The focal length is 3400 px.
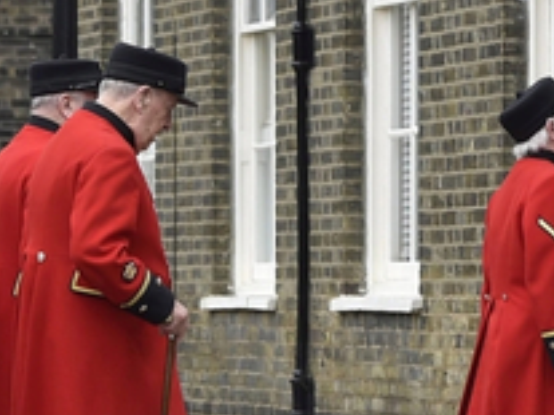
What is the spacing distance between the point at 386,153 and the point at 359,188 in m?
0.39

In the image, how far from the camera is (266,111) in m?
20.9

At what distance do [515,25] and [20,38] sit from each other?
10228mm

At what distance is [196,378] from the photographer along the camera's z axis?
70.8ft

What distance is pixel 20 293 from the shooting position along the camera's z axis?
11.1 meters

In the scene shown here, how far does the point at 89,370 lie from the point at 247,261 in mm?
10268

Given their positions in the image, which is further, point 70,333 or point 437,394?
point 437,394

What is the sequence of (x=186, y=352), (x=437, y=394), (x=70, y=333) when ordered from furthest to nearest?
(x=186, y=352) → (x=437, y=394) → (x=70, y=333)

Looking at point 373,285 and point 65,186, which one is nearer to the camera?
point 65,186

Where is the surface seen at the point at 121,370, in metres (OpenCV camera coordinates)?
(-0.50, 0.52, 10.87)

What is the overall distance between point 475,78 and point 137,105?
6824mm

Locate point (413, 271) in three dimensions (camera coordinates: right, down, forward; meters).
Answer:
(0.76, 0.36, 18.84)

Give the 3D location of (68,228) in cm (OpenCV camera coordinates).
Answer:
(-67, 7, 1088)

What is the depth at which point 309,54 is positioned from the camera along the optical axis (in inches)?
777

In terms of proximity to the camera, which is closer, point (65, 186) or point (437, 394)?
point (65, 186)

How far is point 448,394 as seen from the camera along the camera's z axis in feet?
58.9

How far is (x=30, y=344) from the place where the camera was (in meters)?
10.9

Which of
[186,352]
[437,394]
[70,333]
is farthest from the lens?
[186,352]

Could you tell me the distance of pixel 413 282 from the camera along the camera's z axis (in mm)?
18826

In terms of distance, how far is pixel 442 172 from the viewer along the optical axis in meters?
18.1

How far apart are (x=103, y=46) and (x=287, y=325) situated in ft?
12.1

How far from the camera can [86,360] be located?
35.5 feet

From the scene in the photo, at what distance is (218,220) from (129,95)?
1034 cm
